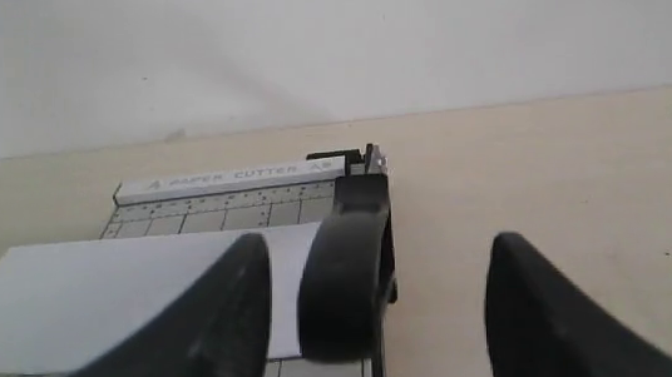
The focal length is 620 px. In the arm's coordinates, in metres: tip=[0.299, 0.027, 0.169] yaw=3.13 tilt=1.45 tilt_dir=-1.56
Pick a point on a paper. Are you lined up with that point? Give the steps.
Paper: pixel (65, 301)
Going straight down, the gripper lands at: (387, 316)
Gap right in the picture ≈ -0.198 m
Gap up in the picture ≈ 0.173 m
Picture right, in the arm's axes = (cos(yaw), sin(yaw)) = (cos(3.13), sin(3.13)) = (-1.000, 0.012)
Picture up, in the arm's axes = (-sin(yaw), cos(yaw)) = (-0.012, -1.000)
Move = gap right × picture right + gap up × picture up = -0.198 × (-1.000, 0.012) + 0.173 × (-0.012, -1.000) = (0.196, -0.175) m
New position = tip + move = (0.299, 0.027) + (0.196, -0.175) = (0.495, -0.148) m
Length of the move = √(0.196² + (-0.175)²) = 0.263 m
Lined up (within 0.02 m)? 0.263 ≥ 0.02, so no
